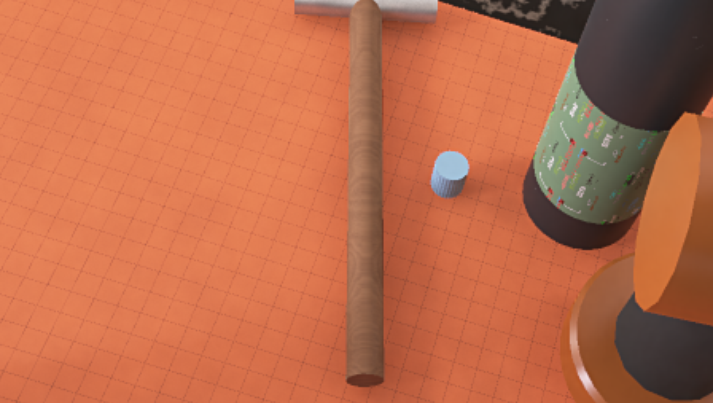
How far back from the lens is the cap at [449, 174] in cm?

Roughly 74.3 centimeters.

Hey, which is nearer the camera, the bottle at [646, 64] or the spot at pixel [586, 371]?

The bottle at [646, 64].

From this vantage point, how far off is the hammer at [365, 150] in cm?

Roughly 74.9 centimeters.

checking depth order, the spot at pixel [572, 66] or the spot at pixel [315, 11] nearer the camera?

The spot at pixel [572, 66].

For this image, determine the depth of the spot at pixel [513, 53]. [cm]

Roughly 83.5 centimeters.

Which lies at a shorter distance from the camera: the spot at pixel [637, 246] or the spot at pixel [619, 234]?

The spot at pixel [637, 246].

